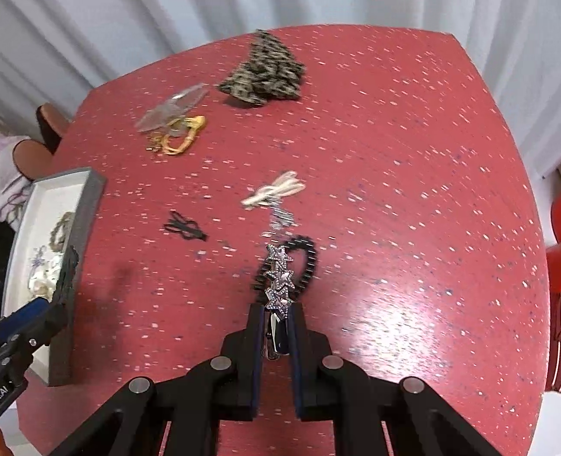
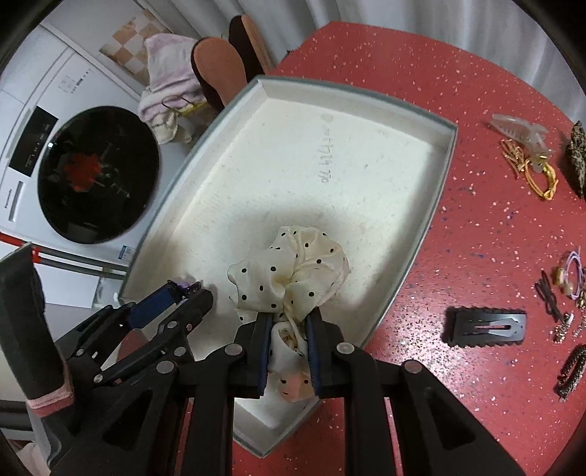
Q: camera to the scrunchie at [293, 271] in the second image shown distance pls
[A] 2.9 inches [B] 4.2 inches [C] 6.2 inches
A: B
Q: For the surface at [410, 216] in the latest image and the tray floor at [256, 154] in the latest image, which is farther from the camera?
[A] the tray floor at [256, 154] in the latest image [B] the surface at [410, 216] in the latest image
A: A
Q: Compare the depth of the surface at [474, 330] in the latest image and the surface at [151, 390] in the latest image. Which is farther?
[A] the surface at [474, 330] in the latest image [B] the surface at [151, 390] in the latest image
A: A
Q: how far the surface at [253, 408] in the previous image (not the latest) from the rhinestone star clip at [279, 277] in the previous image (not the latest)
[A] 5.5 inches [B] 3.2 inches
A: B
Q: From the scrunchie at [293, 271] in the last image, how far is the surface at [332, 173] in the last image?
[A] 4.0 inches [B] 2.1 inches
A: A
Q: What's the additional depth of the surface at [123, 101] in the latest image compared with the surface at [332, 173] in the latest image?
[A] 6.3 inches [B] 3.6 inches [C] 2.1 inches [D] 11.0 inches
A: D
